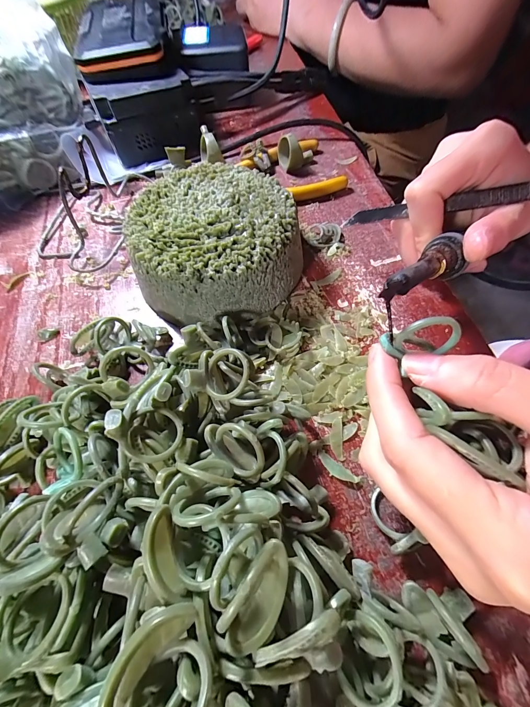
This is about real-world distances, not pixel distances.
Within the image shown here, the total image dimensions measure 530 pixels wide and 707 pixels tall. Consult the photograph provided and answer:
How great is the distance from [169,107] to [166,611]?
320mm

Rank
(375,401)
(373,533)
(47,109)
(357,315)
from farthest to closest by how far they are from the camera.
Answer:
(47,109) > (357,315) > (373,533) > (375,401)

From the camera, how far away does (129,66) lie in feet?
0.761

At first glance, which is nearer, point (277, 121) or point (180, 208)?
point (180, 208)

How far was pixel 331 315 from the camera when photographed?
0.603 feet

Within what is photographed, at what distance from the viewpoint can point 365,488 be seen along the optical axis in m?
0.136

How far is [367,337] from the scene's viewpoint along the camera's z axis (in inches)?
6.88

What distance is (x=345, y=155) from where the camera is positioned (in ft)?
0.883

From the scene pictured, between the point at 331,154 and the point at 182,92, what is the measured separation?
5.31 inches

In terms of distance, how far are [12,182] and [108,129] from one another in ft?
0.280

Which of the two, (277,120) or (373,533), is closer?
(373,533)

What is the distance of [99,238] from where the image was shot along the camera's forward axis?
0.750 ft

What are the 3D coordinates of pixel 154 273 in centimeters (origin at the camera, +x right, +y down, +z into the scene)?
(-5.9, -4.3, 15.8)

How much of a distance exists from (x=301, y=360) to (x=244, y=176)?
122mm

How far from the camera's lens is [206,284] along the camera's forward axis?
155 mm

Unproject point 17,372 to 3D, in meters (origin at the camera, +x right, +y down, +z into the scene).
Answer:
(-0.146, 0.011, 0.175)

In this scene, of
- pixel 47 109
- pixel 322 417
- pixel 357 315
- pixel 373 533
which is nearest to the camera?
pixel 373 533

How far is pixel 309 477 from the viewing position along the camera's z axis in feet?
0.459

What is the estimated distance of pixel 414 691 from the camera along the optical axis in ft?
0.309

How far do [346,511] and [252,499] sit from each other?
0.047 metres

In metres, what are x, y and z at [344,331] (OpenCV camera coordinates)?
(0.047, -0.013, 0.177)

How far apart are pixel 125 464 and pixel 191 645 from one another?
0.057 metres
